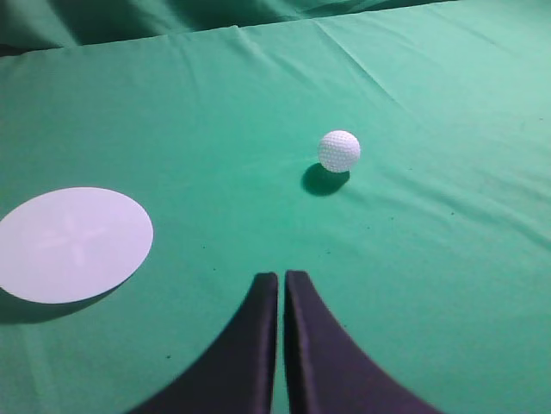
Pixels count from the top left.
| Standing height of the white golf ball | 39mm. |
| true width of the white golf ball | 38mm. |
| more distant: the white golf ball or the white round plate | The white golf ball. |
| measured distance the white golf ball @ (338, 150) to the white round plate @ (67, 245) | 238mm. |
